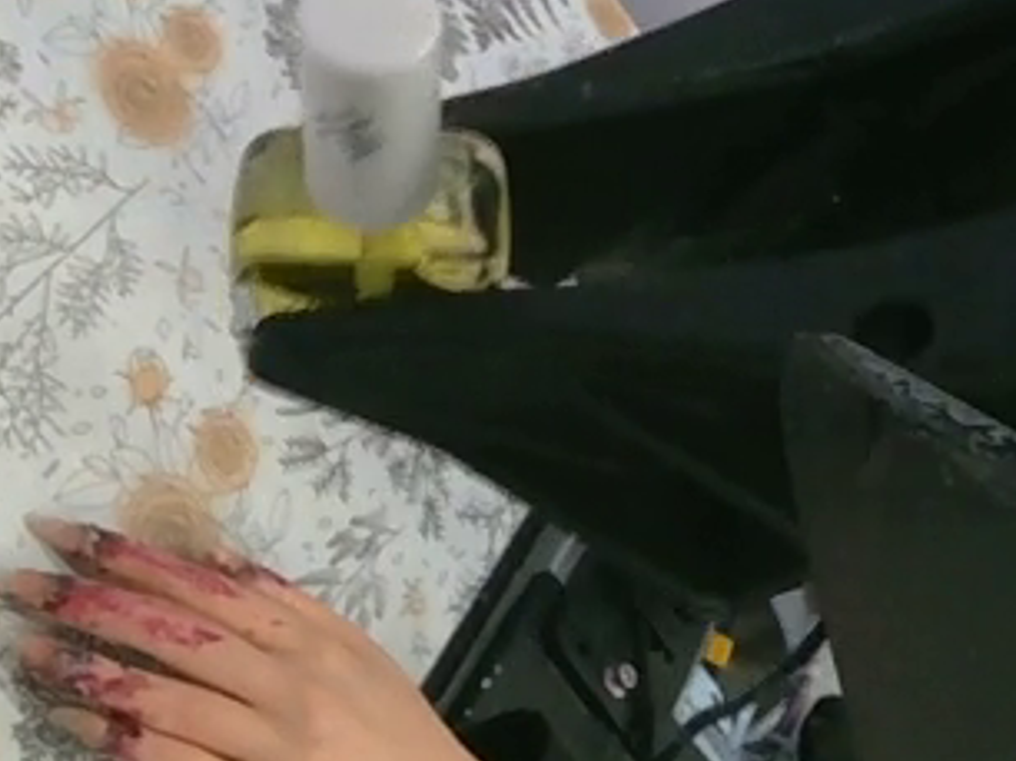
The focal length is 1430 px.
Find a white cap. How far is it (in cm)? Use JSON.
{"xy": [366, 71], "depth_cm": 14.8}
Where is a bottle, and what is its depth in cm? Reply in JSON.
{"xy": [366, 217], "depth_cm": 16.8}
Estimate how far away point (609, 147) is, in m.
0.19
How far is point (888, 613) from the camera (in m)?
0.12
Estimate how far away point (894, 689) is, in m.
0.11
